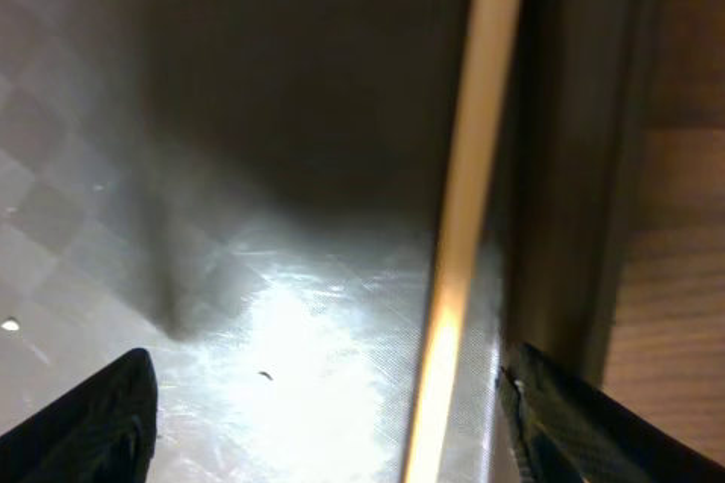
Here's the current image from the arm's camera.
Question: From the fingertips, how would one move along the gripper's axes to arrive at the wooden stick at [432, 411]?
Answer: 2.5 cm right, 1.7 cm down, 1.1 cm forward.

